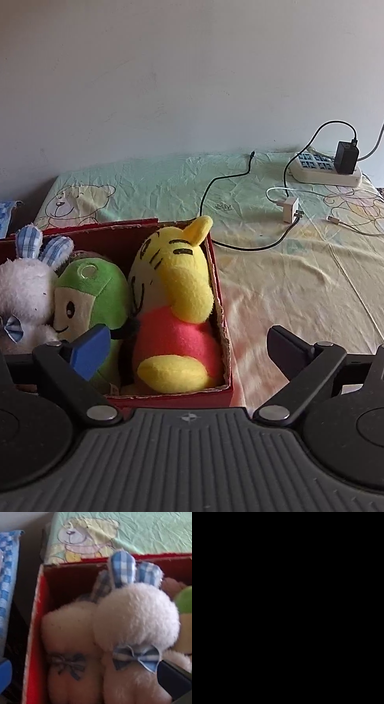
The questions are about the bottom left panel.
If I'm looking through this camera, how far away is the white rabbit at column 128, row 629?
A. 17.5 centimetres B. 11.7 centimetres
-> A. 17.5 centimetres
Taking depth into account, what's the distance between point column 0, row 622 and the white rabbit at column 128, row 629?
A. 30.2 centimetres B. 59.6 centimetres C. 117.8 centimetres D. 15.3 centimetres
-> A. 30.2 centimetres
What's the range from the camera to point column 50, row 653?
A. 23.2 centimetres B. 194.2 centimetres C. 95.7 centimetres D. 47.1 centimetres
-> A. 23.2 centimetres
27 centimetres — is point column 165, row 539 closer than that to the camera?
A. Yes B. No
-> B. No
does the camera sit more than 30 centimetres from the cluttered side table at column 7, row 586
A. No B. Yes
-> B. Yes
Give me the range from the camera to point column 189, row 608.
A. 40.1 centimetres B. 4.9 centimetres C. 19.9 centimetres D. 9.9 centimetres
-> C. 19.9 centimetres
